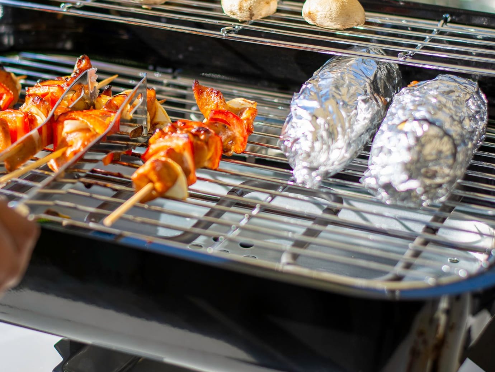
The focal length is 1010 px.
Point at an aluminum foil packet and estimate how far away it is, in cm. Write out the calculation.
Pixel: (337, 114)
Edges: (293, 175), (383, 52)
Span in the image = sqrt((383 - 293)**2 + (175 - 52)**2) = 152 px
Actual span ~ 10.3 cm
Depth = focal length * actual span / span in the image = 1010 * 10.3 / 152 = 68.4 cm
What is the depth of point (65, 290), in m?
0.61
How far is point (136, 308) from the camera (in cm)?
60.3
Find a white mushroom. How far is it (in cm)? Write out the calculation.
Pixel: (333, 10)
Edges: (303, 6), (365, 14)
Span in the image = sqrt((365 - 303)**2 + (14 - 6)**2) = 63 px
Actual span ~ 4.7 cm
Depth = focal length * actual span / span in the image = 1010 * 4.7 / 63 = 75.3 cm
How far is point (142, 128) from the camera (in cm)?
71.7
